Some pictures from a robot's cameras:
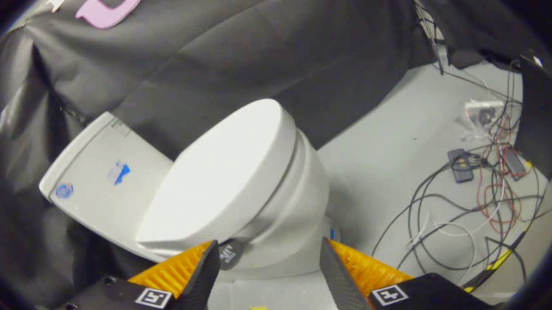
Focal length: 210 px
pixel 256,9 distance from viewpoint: 53 cm
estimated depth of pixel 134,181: 48 cm
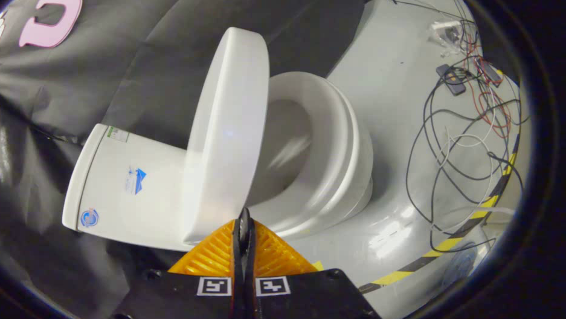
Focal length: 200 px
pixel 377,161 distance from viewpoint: 58 cm
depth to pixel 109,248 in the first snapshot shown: 46 cm
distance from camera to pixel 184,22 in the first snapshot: 52 cm
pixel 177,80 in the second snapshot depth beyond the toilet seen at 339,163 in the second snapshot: 33 cm
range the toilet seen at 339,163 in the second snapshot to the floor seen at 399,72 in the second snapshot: 63 cm
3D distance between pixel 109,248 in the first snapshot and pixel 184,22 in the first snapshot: 91 cm
